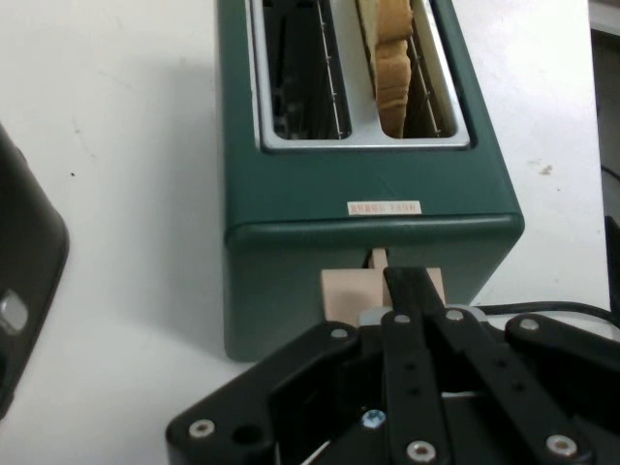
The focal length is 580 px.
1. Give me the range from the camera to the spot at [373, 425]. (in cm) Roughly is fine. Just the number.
11
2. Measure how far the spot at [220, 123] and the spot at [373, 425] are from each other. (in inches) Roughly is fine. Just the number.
8
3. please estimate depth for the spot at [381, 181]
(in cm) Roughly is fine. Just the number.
25
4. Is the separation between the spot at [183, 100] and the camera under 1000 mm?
yep
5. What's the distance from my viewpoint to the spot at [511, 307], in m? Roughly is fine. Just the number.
0.40
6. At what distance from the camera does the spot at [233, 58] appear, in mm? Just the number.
279
